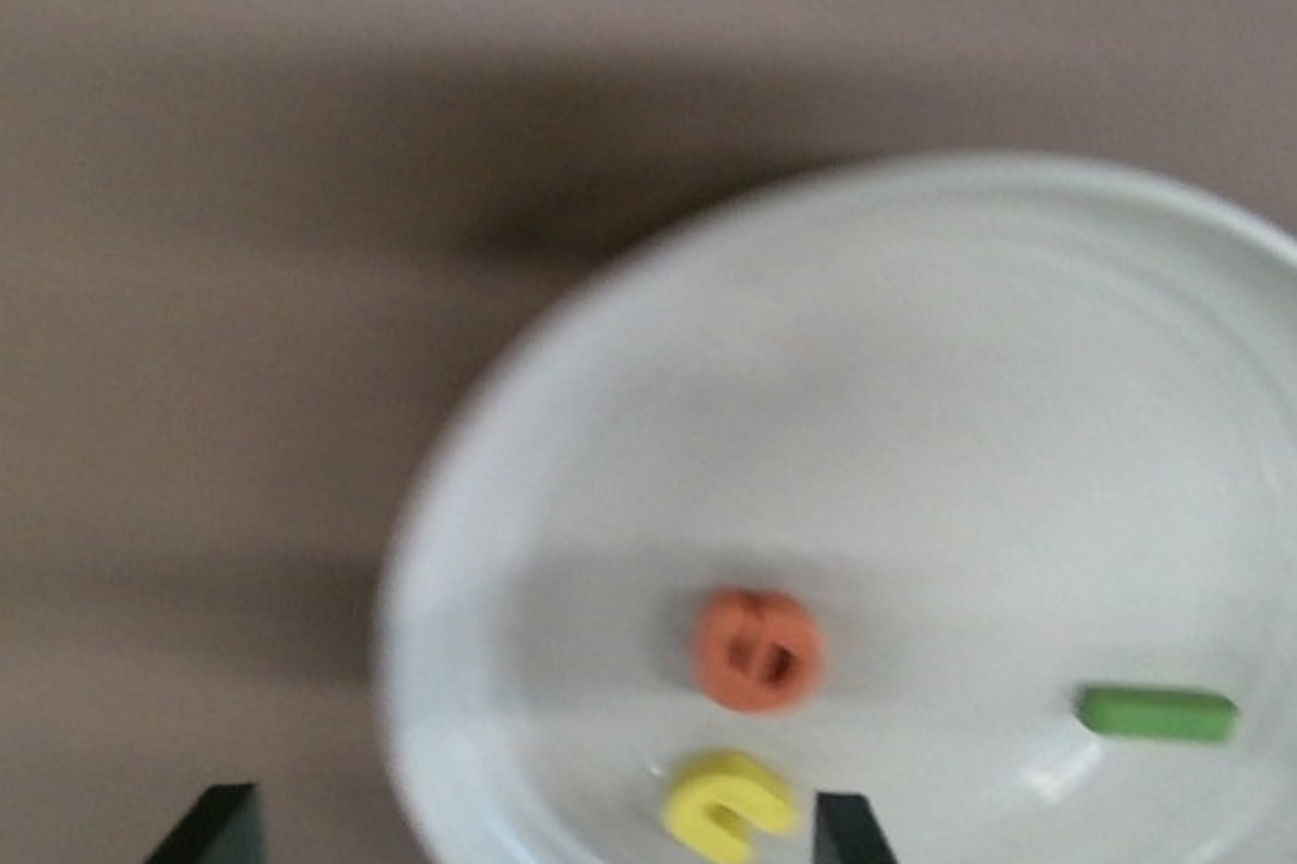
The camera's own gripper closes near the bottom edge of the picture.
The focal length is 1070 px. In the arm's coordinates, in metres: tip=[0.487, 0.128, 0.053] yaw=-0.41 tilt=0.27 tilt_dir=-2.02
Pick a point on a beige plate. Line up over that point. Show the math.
Beige plate: pixel (1021, 407)
Going straight down, the gripper lands at: (561, 633)
Offset right in the picture ≈ 0.088 m
Offset up in the picture ≈ 0.047 m
Picture right, in the arm's axes = (cos(yaw), sin(yaw)) = (cos(-0.41), sin(-0.41)) = (0.917, -0.399)
Picture up, in the arm's axes = (-sin(yaw), cos(yaw)) = (0.399, 0.917)
Move = offset right · picture right + offset up · picture up = 0.088 · (0.917, -0.399) + 0.047 · (0.399, 0.917) = (0.099, 0.008) m
New position = tip + move = (0.487, 0.128) + (0.099, 0.008) = (0.586, 0.136) m
Distance to move = √(0.099² + 0.008²) = 0.099 m
Already lined up (within 0.02 m)? 0.099 ≥ 0.02, so no
